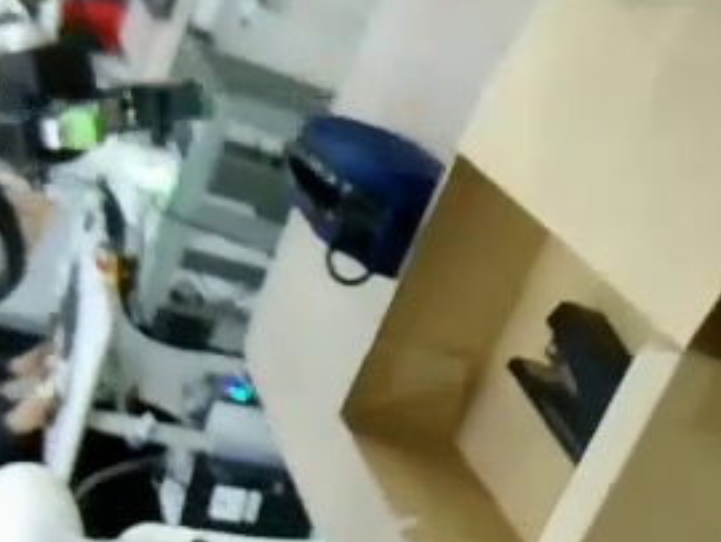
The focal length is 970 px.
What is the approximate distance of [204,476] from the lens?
2368mm

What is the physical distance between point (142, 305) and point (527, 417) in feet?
6.09

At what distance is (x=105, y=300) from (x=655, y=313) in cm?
227.2

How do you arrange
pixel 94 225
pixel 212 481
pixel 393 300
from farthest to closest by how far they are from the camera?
pixel 94 225 > pixel 212 481 > pixel 393 300

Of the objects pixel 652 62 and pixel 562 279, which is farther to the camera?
pixel 562 279

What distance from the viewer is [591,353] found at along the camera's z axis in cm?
49.2

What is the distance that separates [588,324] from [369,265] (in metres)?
0.21

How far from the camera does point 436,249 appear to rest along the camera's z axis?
0.56m

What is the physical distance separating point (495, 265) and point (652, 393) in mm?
243

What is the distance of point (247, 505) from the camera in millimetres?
2394

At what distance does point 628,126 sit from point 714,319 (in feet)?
0.31

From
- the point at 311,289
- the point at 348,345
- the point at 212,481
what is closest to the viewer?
the point at 348,345

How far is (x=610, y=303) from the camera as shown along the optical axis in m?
0.52

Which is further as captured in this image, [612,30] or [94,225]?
[94,225]

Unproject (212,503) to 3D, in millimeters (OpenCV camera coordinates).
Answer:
(-379, 571, 2367)

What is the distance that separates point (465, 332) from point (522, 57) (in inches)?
7.00

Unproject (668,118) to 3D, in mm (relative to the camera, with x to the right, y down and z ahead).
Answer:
(129, -65, 392)

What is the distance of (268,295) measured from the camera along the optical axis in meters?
1.06

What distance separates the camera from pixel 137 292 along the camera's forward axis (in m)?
2.31

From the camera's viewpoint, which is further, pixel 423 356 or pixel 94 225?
pixel 94 225

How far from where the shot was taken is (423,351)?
592 millimetres

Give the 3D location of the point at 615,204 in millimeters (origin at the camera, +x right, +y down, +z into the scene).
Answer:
(108, -29, 404)

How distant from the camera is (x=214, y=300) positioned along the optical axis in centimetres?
250.4
